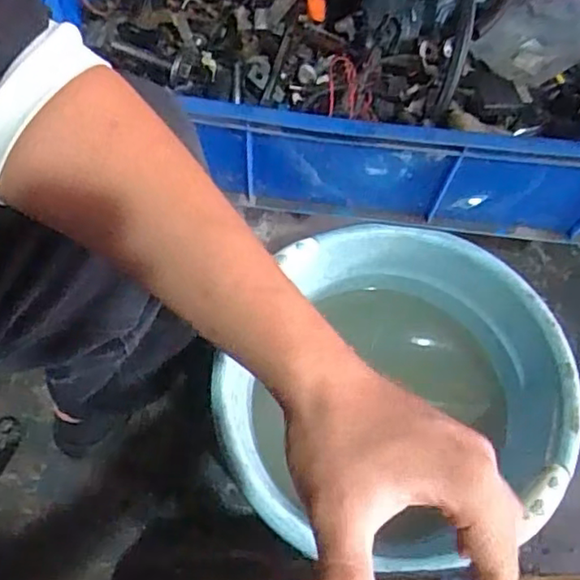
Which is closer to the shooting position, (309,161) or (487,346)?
(309,161)

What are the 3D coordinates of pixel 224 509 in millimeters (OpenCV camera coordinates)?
(-79, 264, 754)

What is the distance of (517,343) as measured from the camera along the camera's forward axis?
73.7 cm

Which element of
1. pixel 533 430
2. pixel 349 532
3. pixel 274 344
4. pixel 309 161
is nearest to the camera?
pixel 349 532

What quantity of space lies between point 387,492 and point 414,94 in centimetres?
51.0

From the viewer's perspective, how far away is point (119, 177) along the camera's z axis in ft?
1.00

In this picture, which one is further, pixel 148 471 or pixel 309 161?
pixel 148 471

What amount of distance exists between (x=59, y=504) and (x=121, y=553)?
9.8cm

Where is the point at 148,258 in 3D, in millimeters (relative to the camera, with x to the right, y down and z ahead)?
(-68, -15, 303)

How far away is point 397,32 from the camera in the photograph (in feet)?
2.14

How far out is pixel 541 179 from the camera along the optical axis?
645mm

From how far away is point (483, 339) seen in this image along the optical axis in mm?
765

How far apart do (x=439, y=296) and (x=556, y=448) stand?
22.4 cm

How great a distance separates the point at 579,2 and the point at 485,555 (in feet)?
1.90

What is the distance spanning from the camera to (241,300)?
0.936 ft

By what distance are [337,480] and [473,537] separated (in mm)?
62

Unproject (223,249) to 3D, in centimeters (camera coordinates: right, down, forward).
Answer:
(-3.1, -1.9, 29.4)

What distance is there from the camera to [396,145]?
0.59 m

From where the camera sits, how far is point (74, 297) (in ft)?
1.32

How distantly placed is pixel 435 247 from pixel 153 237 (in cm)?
50.8

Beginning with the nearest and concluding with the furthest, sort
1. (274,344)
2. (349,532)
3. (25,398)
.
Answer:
(349,532), (274,344), (25,398)

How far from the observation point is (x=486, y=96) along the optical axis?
0.64 metres
